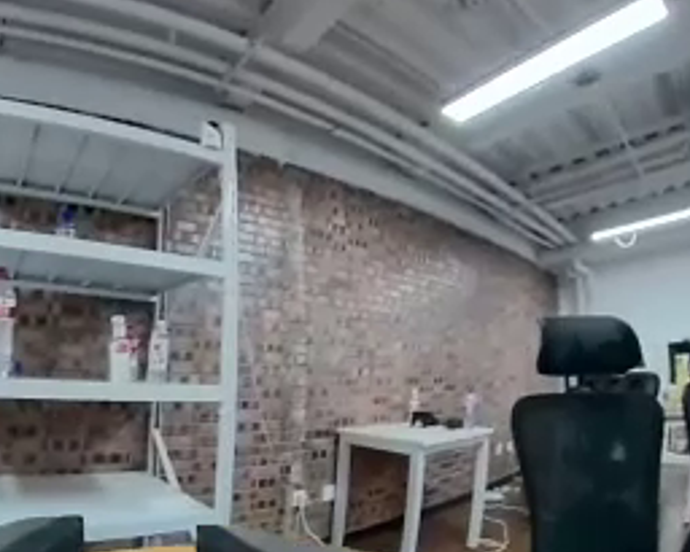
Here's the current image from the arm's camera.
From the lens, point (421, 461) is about 200 centimetres away.
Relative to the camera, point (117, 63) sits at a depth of 177 centimetres.
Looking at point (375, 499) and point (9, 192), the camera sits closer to point (9, 192).
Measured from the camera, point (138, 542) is 134 centimetres away.
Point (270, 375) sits 207 centimetres from the camera.
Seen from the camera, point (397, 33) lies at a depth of 236 centimetres.
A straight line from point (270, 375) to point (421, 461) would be 86 centimetres long.
